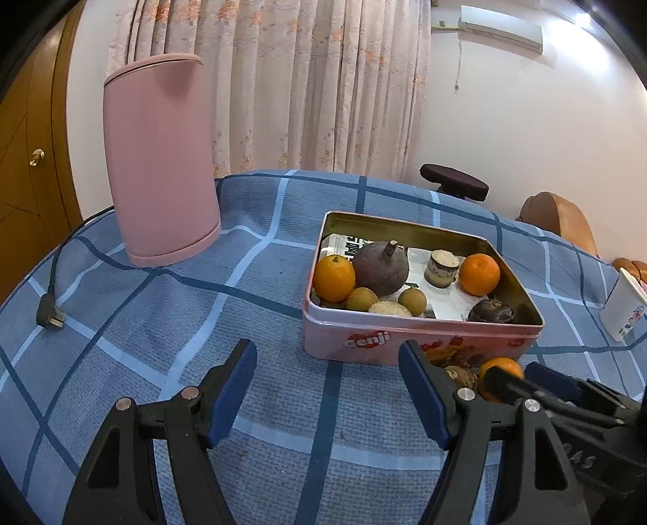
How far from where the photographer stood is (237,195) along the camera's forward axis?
12.74 inches

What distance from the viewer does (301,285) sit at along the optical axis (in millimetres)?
230

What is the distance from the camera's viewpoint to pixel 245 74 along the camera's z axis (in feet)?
2.328

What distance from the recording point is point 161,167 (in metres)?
0.186

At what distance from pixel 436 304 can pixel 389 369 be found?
9.3 cm

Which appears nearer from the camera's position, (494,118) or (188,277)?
(188,277)

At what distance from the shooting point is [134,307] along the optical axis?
180 millimetres

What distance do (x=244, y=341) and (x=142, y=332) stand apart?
127mm

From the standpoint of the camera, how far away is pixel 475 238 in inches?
10.18

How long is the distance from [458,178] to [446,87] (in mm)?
1016

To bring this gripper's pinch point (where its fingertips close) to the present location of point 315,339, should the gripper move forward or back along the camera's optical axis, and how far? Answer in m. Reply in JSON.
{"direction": "forward", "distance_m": 0.028}

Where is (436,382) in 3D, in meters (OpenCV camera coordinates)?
(0.040, 0.038, 0.079)

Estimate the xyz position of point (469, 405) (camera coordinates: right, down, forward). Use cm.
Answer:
(4.7, 4.1, 6.3)

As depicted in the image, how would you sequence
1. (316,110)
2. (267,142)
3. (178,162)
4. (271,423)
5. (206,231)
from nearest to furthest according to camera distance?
1. (271,423)
2. (178,162)
3. (206,231)
4. (267,142)
5. (316,110)

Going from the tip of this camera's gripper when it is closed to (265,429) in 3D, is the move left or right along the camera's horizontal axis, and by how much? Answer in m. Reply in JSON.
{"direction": "left", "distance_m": 0.035}

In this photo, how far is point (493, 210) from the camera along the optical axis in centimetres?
200.9

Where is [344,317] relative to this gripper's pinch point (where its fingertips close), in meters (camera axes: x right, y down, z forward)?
(0.011, -0.012, 0.015)

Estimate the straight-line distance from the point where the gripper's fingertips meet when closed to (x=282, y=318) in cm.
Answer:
7.4

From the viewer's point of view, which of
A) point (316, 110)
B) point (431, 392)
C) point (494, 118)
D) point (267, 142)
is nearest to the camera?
point (431, 392)

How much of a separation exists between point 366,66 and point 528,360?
5.602 feet

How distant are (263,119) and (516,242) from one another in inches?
42.20

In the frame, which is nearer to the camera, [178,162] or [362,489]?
[362,489]

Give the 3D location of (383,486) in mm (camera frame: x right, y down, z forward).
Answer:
(32, 116, 99)

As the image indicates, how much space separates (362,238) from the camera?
281 millimetres

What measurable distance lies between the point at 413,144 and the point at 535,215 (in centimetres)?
131.8

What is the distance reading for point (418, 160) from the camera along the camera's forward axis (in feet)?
7.306

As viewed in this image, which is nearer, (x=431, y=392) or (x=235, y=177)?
(x=431, y=392)
